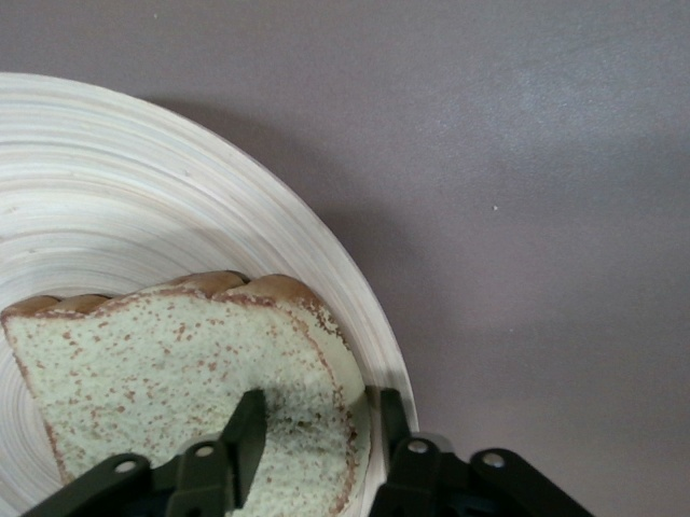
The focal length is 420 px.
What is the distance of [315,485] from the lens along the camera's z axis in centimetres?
15.6

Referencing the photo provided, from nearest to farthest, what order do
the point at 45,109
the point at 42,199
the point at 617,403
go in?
1. the point at 45,109
2. the point at 42,199
3. the point at 617,403

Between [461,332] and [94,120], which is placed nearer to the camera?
[94,120]

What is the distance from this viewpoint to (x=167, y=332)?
0.507ft

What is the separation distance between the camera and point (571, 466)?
0.637ft

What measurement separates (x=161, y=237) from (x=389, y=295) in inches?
3.89

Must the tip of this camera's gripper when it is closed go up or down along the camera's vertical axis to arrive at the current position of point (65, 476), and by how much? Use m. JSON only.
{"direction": "down", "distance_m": 0.032}

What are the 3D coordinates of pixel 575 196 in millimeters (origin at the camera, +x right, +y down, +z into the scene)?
(95, -26, 172)

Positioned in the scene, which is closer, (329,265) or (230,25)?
(329,265)

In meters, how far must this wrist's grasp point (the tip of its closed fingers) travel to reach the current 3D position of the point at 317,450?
0.015

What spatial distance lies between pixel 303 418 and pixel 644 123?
0.579 ft

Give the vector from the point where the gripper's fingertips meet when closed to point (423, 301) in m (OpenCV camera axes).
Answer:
(0.044, -0.042, 0.020)

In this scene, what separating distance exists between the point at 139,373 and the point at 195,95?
0.115m

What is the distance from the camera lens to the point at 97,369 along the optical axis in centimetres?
16.1

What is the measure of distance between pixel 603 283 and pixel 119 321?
0.198 meters

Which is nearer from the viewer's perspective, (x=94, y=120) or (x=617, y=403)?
(x=94, y=120)

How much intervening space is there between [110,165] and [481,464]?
158mm

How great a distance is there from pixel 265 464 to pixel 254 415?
0.093ft

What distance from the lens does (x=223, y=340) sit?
152mm

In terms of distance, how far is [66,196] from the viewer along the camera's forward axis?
16.4 centimetres

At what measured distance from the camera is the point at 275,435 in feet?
0.509

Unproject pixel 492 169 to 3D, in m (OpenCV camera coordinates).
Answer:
(0.060, -0.038, 0.172)

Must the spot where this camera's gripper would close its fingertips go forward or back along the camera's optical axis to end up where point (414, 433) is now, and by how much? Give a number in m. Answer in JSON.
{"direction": "back", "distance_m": 0.041}

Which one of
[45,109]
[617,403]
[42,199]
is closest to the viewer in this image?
[45,109]

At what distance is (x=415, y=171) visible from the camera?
174 mm

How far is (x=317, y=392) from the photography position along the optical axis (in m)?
0.148

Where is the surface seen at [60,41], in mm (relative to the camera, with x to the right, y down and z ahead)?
(-120, -92, 173)
